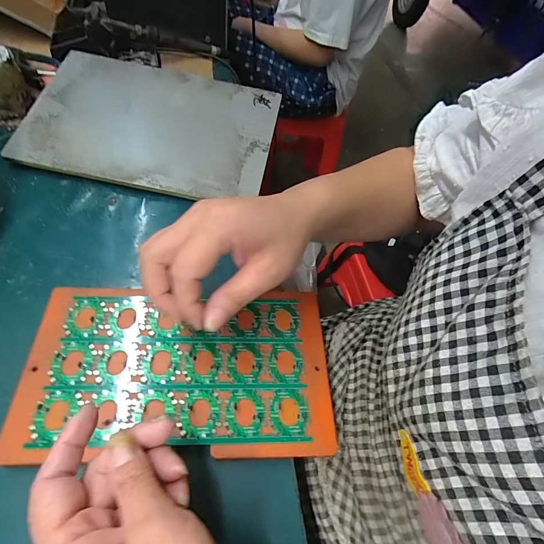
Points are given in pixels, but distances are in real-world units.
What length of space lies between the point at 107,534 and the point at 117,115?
1.421 ft

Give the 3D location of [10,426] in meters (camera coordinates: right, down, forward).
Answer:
(-0.187, 0.111, 0.226)

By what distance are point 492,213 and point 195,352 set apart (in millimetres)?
237

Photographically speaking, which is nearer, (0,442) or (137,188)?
(0,442)

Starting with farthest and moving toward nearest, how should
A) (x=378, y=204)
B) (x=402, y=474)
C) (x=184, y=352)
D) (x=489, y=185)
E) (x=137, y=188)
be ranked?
(x=137, y=188)
(x=378, y=204)
(x=184, y=352)
(x=489, y=185)
(x=402, y=474)

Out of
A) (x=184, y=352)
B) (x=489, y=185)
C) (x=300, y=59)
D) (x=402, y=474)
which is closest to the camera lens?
(x=402, y=474)

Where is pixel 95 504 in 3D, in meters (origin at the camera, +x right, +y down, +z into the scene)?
(-0.092, 0.121, 0.164)

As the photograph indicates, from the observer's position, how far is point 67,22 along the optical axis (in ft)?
1.597

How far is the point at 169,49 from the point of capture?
1.795ft

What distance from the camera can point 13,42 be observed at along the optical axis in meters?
0.528

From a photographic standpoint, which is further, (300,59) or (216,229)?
(300,59)

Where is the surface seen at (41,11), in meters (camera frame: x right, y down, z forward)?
(-0.346, -0.388, 0.491)

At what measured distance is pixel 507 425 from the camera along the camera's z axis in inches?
5.90

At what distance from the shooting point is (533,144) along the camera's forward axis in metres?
0.204

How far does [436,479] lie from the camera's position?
18.1cm

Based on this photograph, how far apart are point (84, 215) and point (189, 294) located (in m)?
0.234

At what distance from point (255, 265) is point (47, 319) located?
0.195m

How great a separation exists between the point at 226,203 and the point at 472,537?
222mm

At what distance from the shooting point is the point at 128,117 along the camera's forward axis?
41.6 cm

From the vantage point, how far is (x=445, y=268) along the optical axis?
0.754ft

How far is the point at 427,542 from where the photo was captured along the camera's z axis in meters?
0.192

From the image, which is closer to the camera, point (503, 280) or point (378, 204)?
point (503, 280)

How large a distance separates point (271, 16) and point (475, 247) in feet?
3.653
